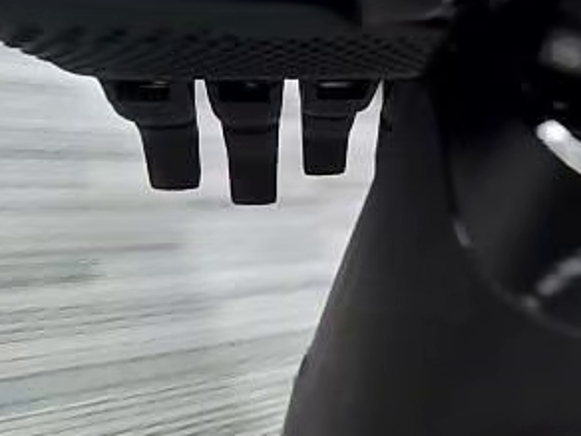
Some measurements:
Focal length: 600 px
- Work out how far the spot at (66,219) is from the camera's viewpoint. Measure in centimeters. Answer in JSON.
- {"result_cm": 56.0}
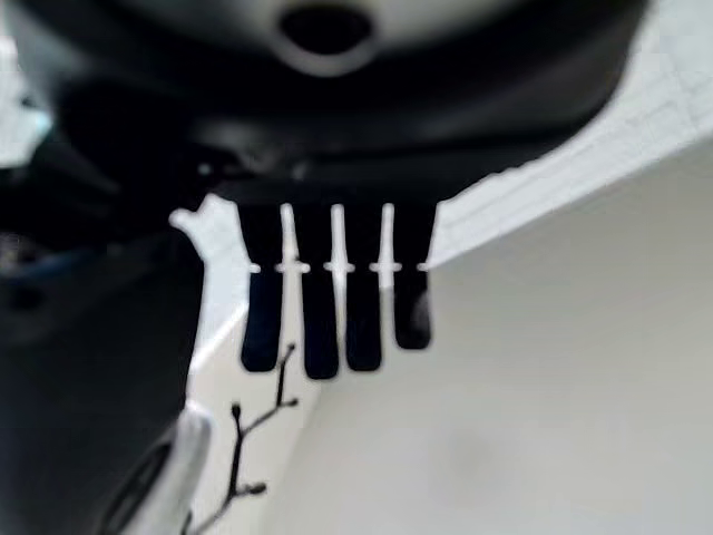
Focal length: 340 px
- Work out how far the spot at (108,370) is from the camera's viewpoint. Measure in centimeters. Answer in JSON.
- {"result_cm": 6.9}
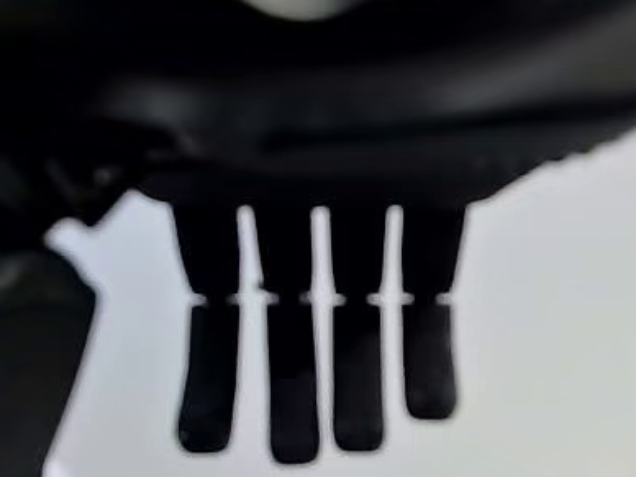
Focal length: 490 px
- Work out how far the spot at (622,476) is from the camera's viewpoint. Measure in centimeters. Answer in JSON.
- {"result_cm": 43.9}
